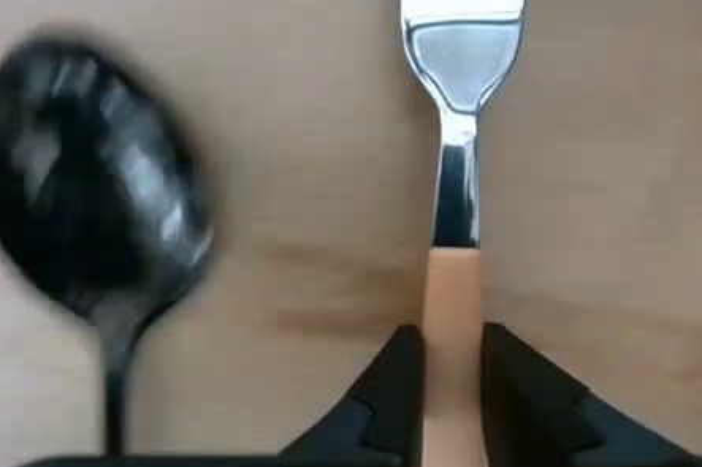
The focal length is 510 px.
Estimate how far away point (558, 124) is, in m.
0.127
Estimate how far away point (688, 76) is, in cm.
13.2
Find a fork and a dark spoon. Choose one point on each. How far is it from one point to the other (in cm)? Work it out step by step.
Fork: at (455, 67), depth ≈ 10.4 cm
Dark spoon: at (89, 186), depth ≈ 10.1 cm
Offset in the image plane ≈ 7.7 cm
Depth offset = 10.4 - 10.1 = 0.3 cm
Straight-line distance = √(offset in the image plane² + depth offset²) = √(7.7² + 0.3²) = 7.7 cm
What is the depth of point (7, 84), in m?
0.099
